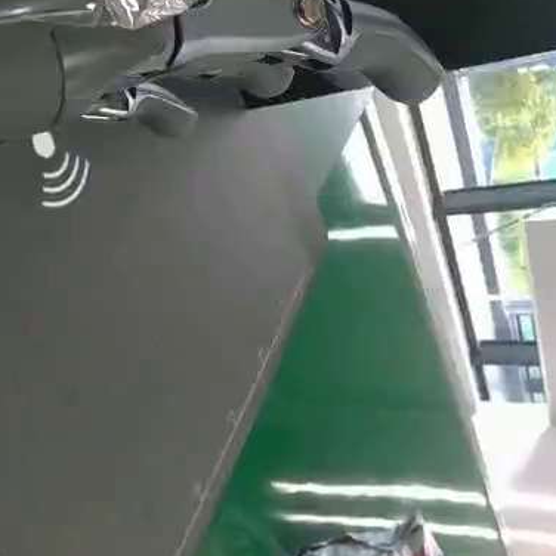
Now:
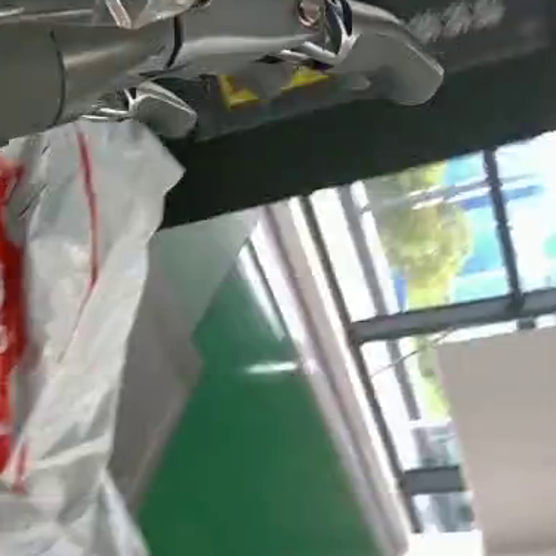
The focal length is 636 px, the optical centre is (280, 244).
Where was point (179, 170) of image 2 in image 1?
hidden
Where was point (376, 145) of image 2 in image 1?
out of view
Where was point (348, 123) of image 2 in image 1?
out of view
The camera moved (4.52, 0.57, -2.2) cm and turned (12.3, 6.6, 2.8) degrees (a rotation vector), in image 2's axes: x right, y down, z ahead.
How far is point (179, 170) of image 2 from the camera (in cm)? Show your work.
Match in image 1: hidden, so can't triangulate
Depth by eye ≈ 38.6 cm
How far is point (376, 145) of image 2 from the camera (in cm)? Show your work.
Match in image 1: out of view, so can't triangulate
Depth by eye ≈ 34.9 cm
